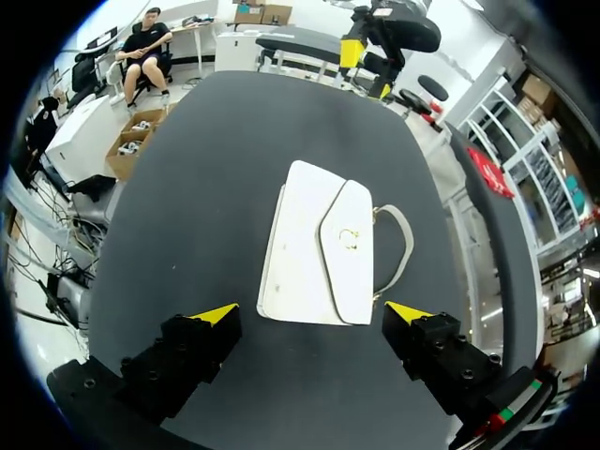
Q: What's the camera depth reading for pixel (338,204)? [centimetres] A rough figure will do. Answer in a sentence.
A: Along the camera's viewing axis, pixel (338,204) is 25cm out.
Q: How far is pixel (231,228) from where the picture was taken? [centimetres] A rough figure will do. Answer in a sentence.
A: Pixel (231,228) sits 26cm from the camera.
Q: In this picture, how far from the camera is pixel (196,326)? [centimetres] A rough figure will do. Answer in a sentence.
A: Pixel (196,326) appears at a camera distance of 7cm.
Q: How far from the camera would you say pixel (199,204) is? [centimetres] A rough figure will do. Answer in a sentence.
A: The depth of pixel (199,204) is 26cm.
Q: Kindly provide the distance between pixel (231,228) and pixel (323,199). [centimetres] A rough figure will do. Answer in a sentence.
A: The real-world distance between pixel (231,228) and pixel (323,199) is approximately 13cm.
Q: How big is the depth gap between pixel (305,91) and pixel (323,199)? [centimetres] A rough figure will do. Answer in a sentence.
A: Pixel (305,91) is farther from the camera than pixel (323,199) by 23cm.
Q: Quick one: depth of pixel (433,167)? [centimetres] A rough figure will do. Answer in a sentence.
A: The distance between the lens and pixel (433,167) is 193cm.
